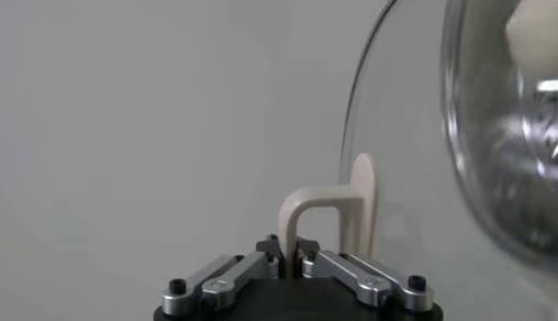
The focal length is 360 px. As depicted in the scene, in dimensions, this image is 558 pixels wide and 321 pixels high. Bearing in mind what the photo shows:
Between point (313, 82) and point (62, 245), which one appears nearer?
point (313, 82)

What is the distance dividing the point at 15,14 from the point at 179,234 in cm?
42.9

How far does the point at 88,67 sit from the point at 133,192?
0.207 meters

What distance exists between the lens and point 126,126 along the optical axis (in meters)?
0.555

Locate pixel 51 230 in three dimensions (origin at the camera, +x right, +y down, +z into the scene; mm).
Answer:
(-382, 117, 588)

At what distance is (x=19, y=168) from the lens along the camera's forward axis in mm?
578

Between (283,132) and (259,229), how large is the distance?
6.03 inches

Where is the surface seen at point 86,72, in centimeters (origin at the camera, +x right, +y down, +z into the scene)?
(-30.1, -13.7, 54.9)

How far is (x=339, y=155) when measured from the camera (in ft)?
1.747

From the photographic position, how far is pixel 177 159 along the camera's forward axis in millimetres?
555

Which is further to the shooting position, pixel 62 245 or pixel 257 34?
pixel 62 245

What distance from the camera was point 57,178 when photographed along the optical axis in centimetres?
57.5

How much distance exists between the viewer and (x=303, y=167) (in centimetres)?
54.1

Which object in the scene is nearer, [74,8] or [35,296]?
[74,8]

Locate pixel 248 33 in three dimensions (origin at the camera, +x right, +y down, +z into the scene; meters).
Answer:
(-0.044, -0.184, 0.523)

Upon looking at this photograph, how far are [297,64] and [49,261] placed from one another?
52.2 centimetres

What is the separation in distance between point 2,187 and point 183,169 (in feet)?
1.046

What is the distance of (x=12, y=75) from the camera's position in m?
0.558

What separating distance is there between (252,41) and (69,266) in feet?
1.561

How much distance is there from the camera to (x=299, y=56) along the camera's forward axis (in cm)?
52.1

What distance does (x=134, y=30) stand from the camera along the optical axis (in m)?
0.535
